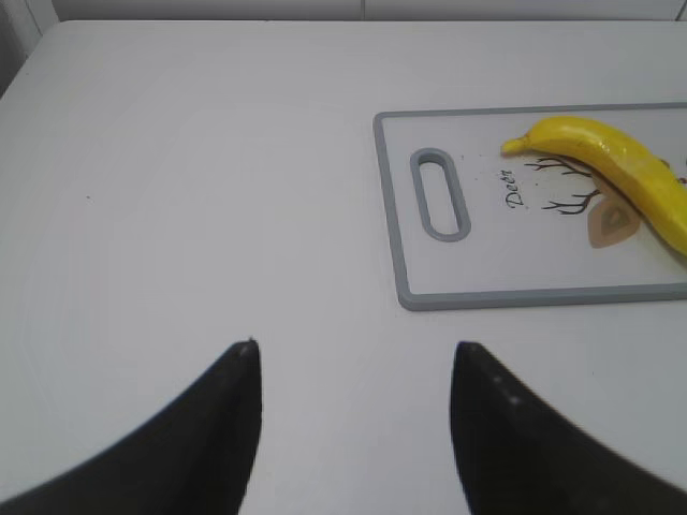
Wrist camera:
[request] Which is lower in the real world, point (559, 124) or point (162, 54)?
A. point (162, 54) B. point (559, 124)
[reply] A
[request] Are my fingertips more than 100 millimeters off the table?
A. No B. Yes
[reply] B
